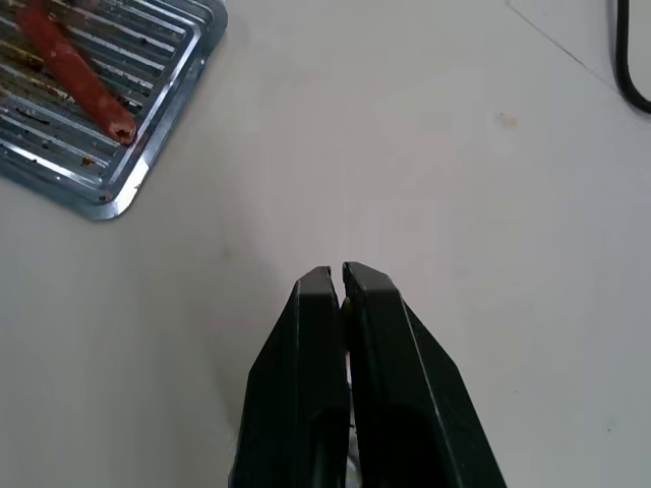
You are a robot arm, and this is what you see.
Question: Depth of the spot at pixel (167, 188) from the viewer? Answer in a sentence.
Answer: That's 22.3 cm.

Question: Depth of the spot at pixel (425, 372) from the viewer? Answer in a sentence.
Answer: That's 6.2 cm.

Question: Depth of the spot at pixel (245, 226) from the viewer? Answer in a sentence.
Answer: That's 22.1 cm.

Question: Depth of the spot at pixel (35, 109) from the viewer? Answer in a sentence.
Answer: That's 21.7 cm.

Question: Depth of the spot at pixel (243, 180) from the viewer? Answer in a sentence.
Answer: That's 22.8 cm.

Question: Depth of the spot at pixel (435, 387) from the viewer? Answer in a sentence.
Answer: That's 6.0 cm.

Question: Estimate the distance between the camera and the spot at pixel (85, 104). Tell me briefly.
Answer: Estimated at 21.3 cm.

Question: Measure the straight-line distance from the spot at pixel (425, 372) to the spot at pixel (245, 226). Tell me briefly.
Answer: Roughly 17.2 cm.

